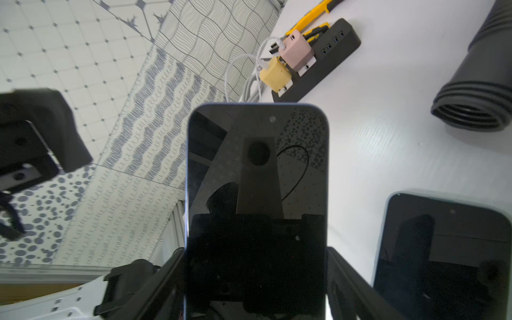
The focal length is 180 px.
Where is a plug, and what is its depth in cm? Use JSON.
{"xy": [297, 54], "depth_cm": 29.8}
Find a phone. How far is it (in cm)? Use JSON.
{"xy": [256, 241], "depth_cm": 8.8}
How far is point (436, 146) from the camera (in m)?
0.172
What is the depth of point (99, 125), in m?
0.486
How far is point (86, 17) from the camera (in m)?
0.419
